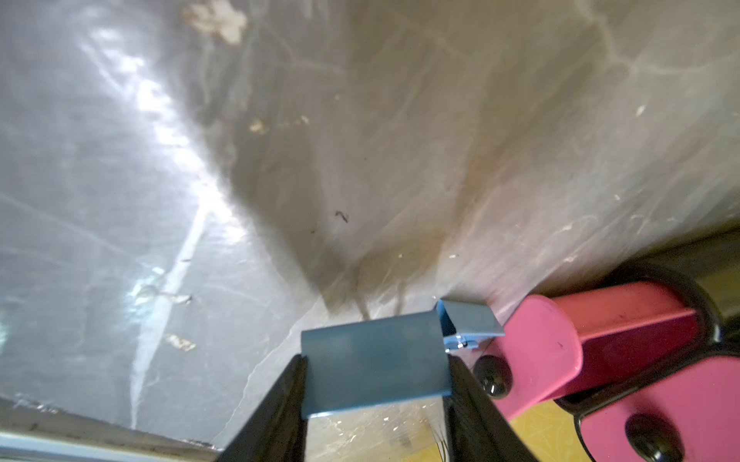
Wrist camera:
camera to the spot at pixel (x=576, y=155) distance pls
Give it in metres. 0.107
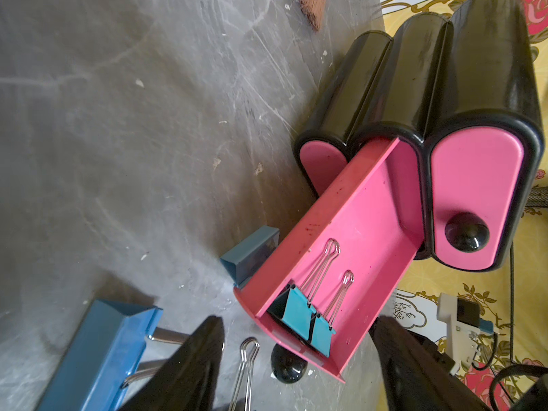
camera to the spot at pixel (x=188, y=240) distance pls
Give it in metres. 0.160
